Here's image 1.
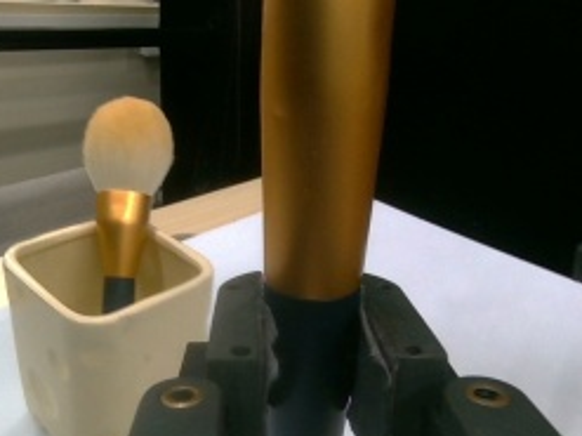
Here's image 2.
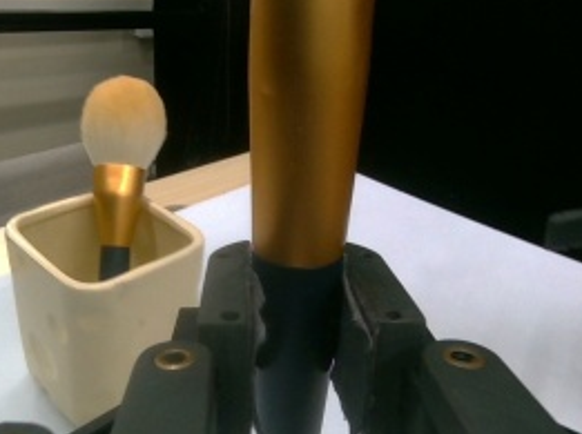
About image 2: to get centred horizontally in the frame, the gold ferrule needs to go right.
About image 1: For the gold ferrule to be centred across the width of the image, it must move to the right.
